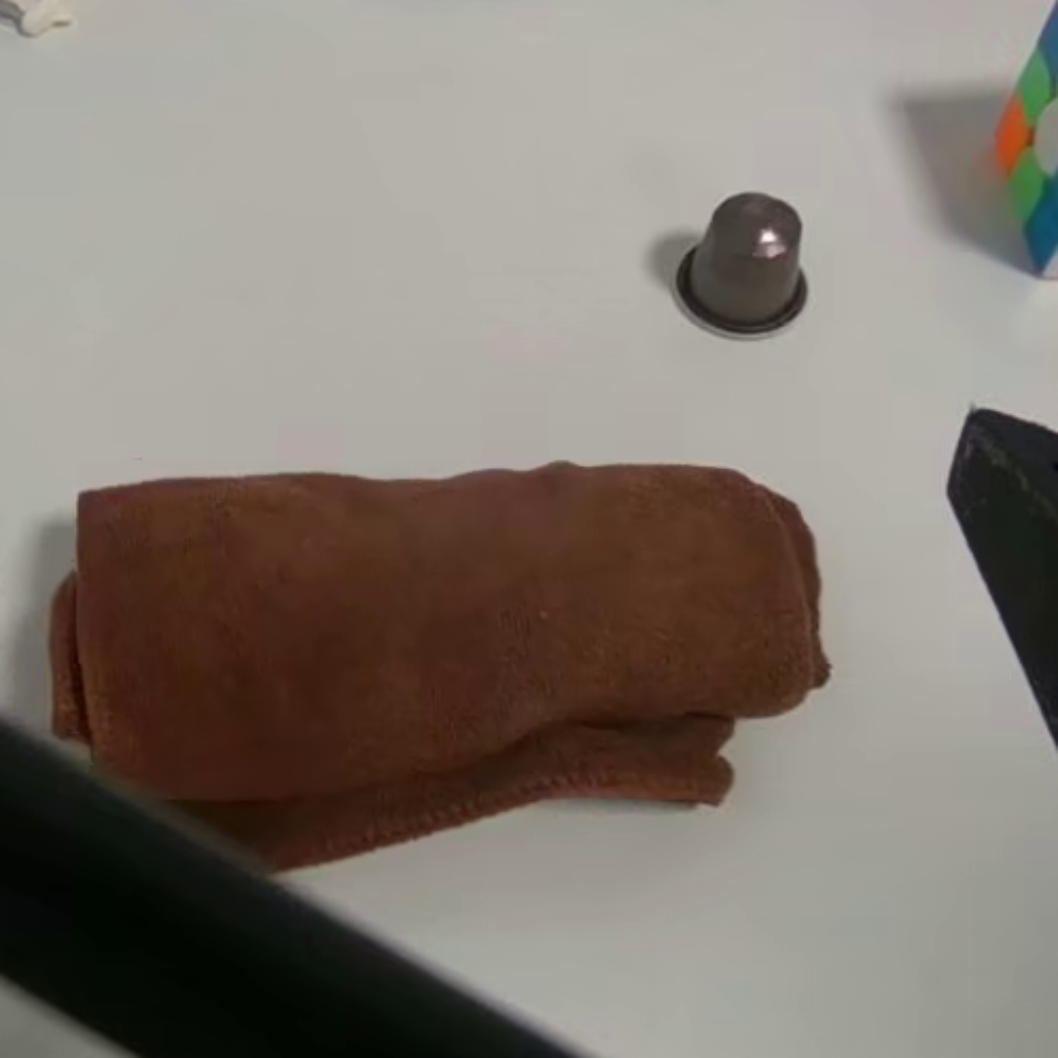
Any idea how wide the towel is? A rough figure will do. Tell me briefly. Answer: Around 8 cm, I'd say.
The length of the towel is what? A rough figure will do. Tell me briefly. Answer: Best guess, 16 cm.
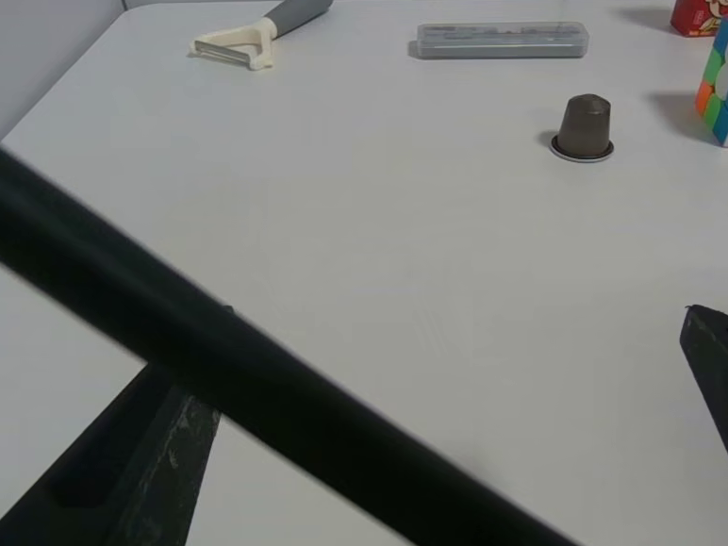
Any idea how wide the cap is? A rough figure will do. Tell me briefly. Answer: Around 3 cm, I'd say.
